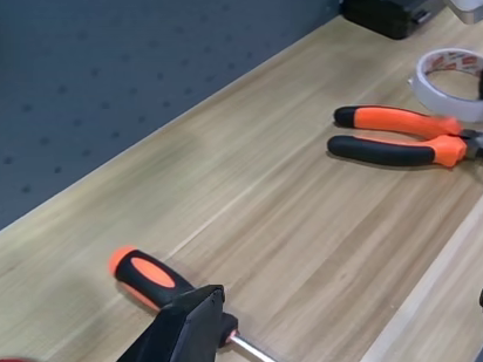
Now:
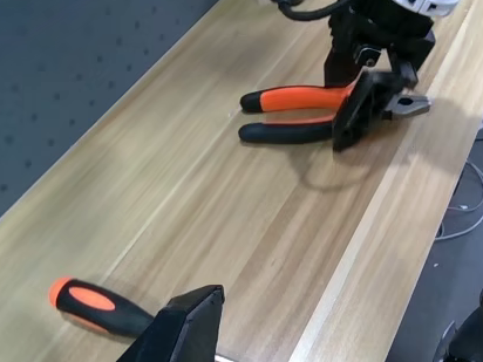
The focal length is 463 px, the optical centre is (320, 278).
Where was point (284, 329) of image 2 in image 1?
[344, 347]
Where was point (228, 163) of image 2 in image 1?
[311, 170]
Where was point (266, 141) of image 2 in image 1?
[353, 156]
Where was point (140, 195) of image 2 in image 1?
[218, 184]
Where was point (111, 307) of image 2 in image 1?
[171, 285]
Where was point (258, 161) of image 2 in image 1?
[342, 173]
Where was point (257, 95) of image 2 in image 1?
[352, 110]
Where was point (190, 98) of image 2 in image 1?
[284, 104]
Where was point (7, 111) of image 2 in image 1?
[112, 78]
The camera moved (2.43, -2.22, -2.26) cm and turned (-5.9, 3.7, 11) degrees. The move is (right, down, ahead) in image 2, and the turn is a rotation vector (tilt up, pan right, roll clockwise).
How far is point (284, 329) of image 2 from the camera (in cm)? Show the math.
In image 1: (344, 347)
Lens distortion: small
Corrected for the turn = (344, 347) rotated by (5.9, -3.7, -11) degrees = (322, 296)
Parallax in x = 322 - 284 = 38 px
Pixels from centre = 322 - 320 = 2 px
Depth = (focal length * move right - pixels from centre * move ahead) / parallax = (463 * 2.43 - 2 * (-2.26)) / 38 = (1125.09 - (-4.52)) / 38 = 1129.61 / 38 = 29.7 cm
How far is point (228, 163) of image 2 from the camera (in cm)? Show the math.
In image 1: (311, 170)
Lens distortion: small
Corrected for the turn = (311, 170) rotated by (5.9, -3.7, -11) degrees = (255, 125)
Parallax in y = 125 - 163 = -38 px
Pixels from centre = 125 - 278 = -153 px
Depth = (focal length * move down - pixels from centre * move ahead) / parallax = (463 * (-2.22) - (-153) * (-2.26)) / (-38) = (-1027.86 - 345.78) / (-38) = -1373.64 / (-38) = 36.1 cm
